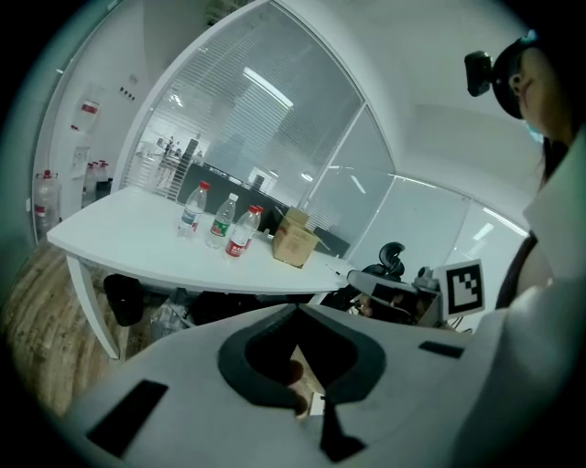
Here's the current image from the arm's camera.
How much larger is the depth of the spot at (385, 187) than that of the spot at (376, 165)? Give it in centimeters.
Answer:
33.3
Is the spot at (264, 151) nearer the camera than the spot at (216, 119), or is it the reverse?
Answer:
spot at (216, 119)
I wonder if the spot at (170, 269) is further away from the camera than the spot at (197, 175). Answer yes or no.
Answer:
No
